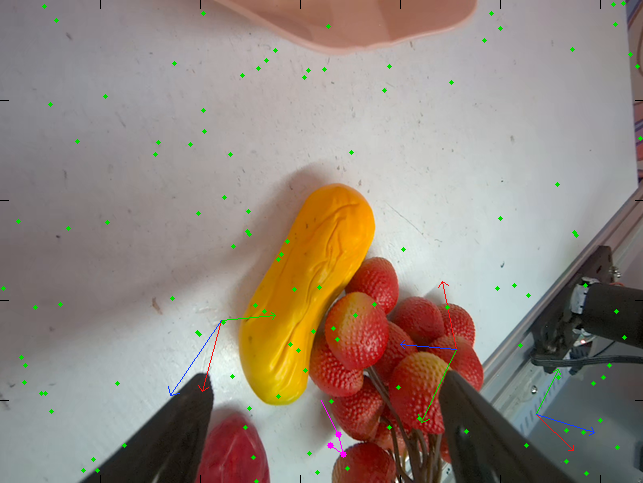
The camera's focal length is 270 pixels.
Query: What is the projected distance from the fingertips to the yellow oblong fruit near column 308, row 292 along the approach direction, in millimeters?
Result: The yellow oblong fruit near column 308, row 292: 53 millimetres.
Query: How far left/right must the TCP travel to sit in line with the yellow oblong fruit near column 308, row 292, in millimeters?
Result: I'd say 6 millimetres to the left.
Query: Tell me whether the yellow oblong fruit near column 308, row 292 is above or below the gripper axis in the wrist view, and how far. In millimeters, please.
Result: A correction of 1 millimetre up.
